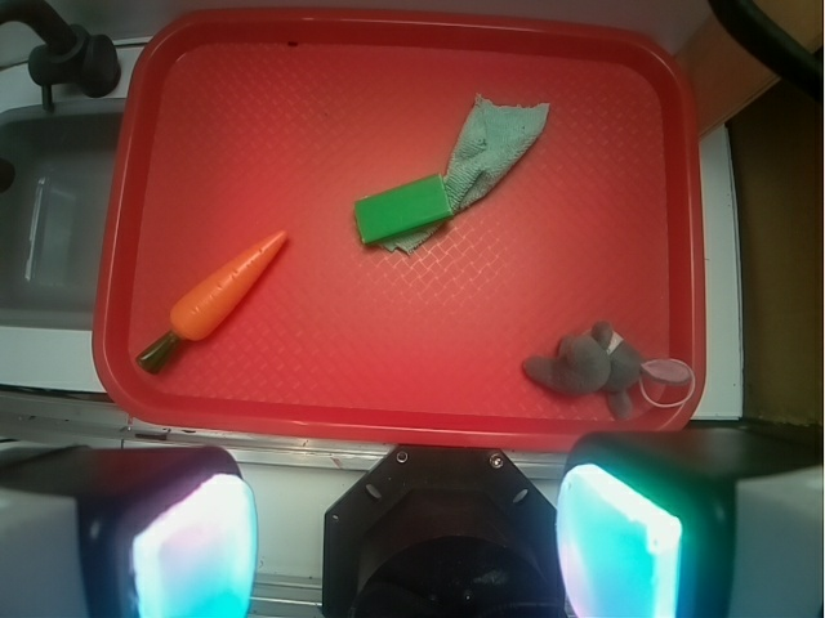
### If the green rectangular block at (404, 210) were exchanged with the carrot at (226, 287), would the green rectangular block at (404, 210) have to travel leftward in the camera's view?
yes

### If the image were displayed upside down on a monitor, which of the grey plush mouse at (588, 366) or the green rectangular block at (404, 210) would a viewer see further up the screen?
the grey plush mouse

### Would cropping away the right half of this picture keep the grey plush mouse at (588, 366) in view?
no

